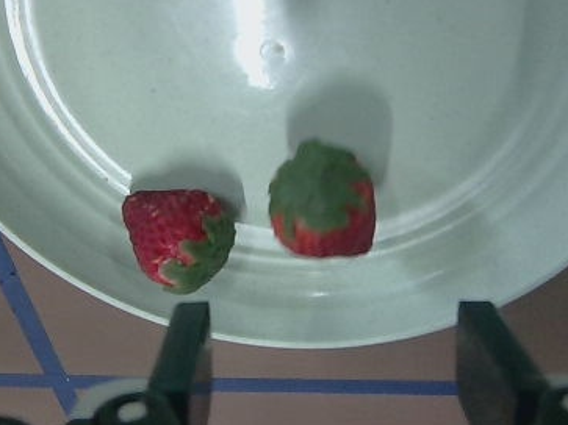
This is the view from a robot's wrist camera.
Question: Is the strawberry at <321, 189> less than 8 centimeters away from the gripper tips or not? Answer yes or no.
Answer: yes

